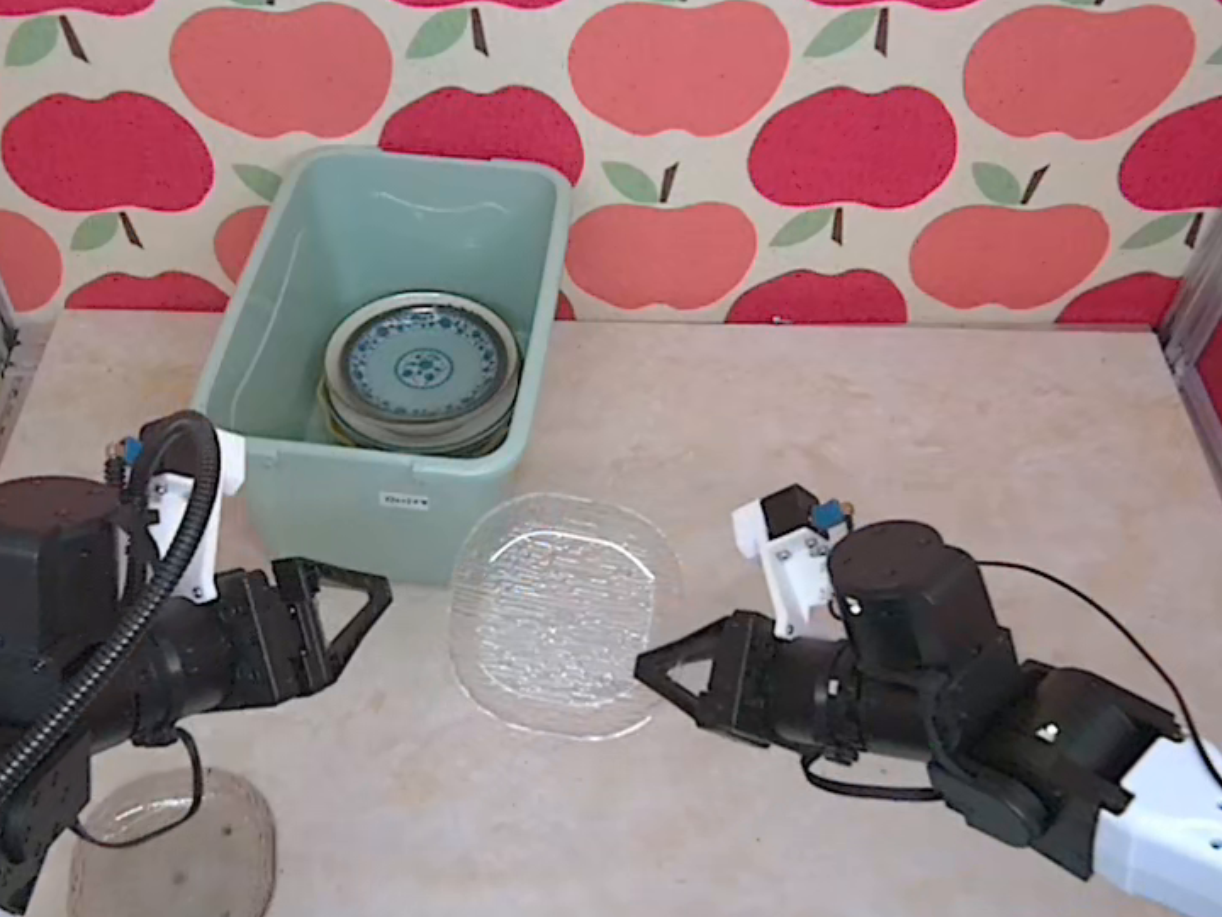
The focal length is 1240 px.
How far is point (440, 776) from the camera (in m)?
0.95
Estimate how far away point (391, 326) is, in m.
1.16
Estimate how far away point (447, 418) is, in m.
1.08
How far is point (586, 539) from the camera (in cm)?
76.8
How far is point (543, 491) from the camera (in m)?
1.11
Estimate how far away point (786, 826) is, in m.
0.92
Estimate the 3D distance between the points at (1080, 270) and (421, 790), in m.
0.81
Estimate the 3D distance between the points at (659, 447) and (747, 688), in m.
0.50
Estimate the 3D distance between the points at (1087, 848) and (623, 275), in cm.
78.0
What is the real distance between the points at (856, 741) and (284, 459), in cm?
45.6
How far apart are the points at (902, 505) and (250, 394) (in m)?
0.57
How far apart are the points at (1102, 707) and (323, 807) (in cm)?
56.3
